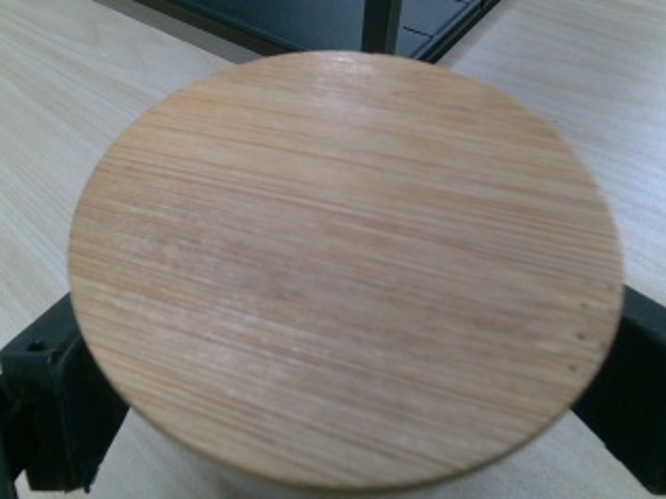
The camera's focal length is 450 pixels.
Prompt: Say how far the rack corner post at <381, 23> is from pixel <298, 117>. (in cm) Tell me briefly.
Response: distance from the rack corner post at <381, 23> to pixel <298, 117> is roughly 11.9 centimetres

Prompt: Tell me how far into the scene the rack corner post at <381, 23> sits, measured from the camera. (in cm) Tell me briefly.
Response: Along the camera's viewing axis, the rack corner post at <381, 23> is 16.2 centimetres out.

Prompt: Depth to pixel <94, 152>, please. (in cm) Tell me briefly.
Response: Along the camera's viewing axis, pixel <94, 152> is 18.4 centimetres out.

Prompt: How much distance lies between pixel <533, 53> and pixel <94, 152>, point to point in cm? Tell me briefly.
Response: The Euclidean distance from pixel <533, 53> to pixel <94, 152> measures 21.5 centimetres.

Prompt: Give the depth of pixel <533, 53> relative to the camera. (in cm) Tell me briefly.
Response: The distance between the lens and pixel <533, 53> is 23.3 centimetres.

